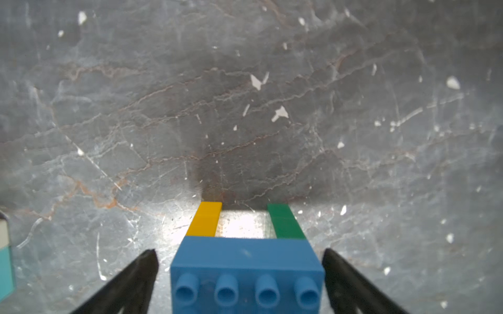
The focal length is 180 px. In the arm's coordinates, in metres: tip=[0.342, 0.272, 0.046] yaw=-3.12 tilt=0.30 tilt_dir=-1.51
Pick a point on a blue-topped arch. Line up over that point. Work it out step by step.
Blue-topped arch: at (245, 261)
Spot straight below the gripper: (243, 257)
Gap right in the picture ~ 0.000 m
Gap up in the picture ~ 0.013 m (measured parallel to the ground, though from here the point appears below the landing spot)
Picture right, in the arm's axes = (cos(yaw), sin(yaw)) = (cos(-3.12), sin(-3.12)) = (-1.000, -0.022)
Picture up, in the arm's axes = (-sin(yaw), cos(yaw)) = (0.022, -1.000)
Move = gap right * picture right + gap up * picture up = 0.000 * (-1.000, -0.022) + 0.013 * (0.022, -1.000) = (0.000, -0.013) m
New position = tip + move = (0.342, 0.272) + (0.000, -0.013) = (0.342, 0.259) m
Length of the move = sqrt(0.000**2 + (-0.013)**2) = 0.013 m
Lined up already (within 0.02 m)? 0.013 < 0.02, so yes
